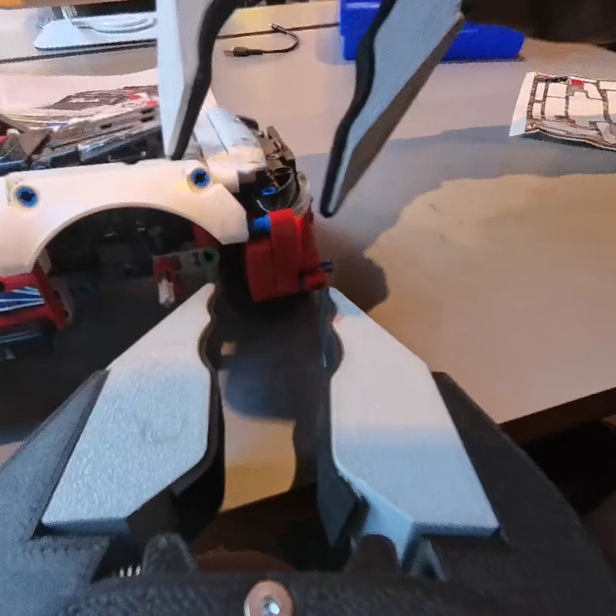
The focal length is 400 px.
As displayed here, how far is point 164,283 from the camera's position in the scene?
0.137 meters

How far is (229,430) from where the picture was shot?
0.144 meters

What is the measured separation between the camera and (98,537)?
0.187ft

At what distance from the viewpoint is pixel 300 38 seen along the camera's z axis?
20.98 inches

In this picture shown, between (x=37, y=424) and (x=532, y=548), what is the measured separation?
0.515 ft

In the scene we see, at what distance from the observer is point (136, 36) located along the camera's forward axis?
535mm

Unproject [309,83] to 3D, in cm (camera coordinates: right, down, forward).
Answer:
(-0.2, -22.1, 41.4)

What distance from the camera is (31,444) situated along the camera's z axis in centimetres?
7.0

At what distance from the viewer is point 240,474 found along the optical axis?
0.133 m

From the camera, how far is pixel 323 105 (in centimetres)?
37.2

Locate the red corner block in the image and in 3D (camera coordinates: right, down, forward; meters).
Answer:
[282,257], at (-0.010, -0.016, 0.136)

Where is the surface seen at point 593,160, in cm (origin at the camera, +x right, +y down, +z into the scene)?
(19.2, -9.9, 30.1)

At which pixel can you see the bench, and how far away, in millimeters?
[548,314], 193 millimeters

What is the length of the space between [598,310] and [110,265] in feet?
0.684
